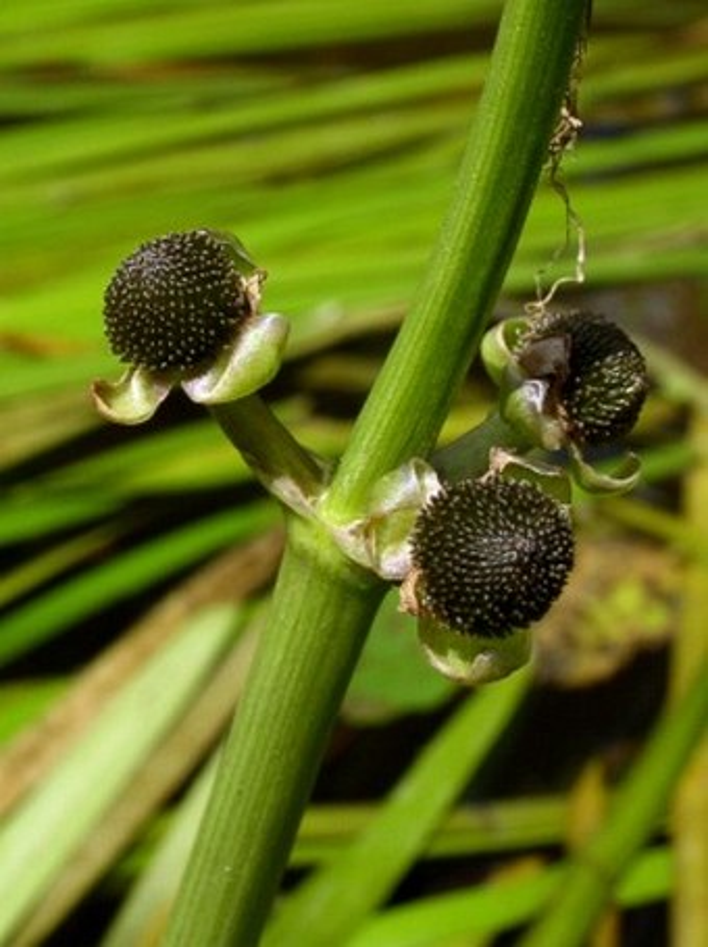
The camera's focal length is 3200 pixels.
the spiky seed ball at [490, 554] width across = 0.012 metres.
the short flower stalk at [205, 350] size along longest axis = 0.023 metres.
